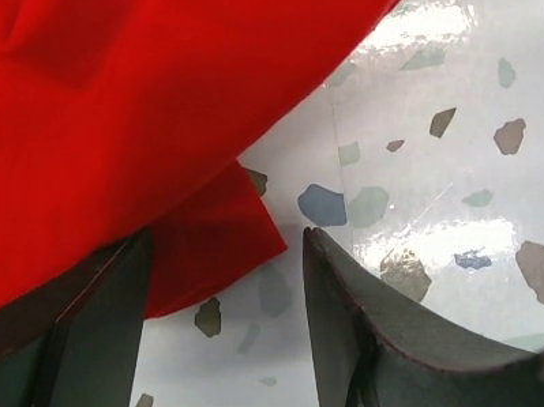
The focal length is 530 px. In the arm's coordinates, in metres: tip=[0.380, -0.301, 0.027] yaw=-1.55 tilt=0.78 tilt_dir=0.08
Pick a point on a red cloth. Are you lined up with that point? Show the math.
Red cloth: at (68, 11)
Spot straight below the gripper: (227, 232)
Error right in the image ≈ -0.041 m
Error up in the image ≈ 0.062 m
Image right, in the arm's axes = (cos(yaw), sin(yaw)) = (cos(-1.55), sin(-1.55)) = (0.021, -1.000)
Image up, in the arm's axes = (-sin(yaw), cos(yaw)) = (1.000, 0.021)
Move = error right * image right + error up * image up = -0.041 * (0.021, -1.000) + 0.062 * (1.000, 0.021) = (0.061, 0.042) m
Target = tip + move = (0.380, -0.301) + (0.061, 0.042) = (0.441, -0.259) m
Distance to move = sqrt(0.061^2 + 0.042^2) = 0.074 m
Lined up (within 0.02 m)? 0.074 >= 0.02, so no
